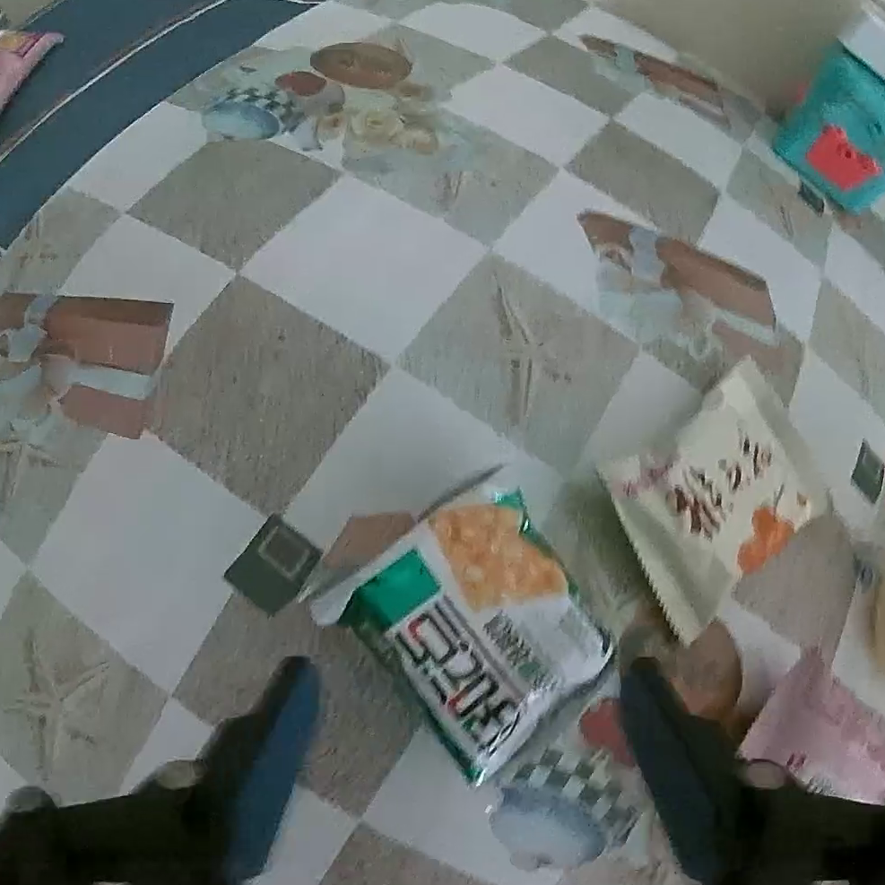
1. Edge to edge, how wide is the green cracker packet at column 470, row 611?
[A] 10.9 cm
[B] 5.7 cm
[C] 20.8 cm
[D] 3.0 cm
[B] 5.7 cm
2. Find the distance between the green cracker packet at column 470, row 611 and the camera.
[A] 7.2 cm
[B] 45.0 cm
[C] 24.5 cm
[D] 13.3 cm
[D] 13.3 cm
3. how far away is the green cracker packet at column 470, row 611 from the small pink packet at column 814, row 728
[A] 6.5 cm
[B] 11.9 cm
[B] 11.9 cm
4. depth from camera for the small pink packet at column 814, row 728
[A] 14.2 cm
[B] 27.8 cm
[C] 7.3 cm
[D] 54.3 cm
[A] 14.2 cm
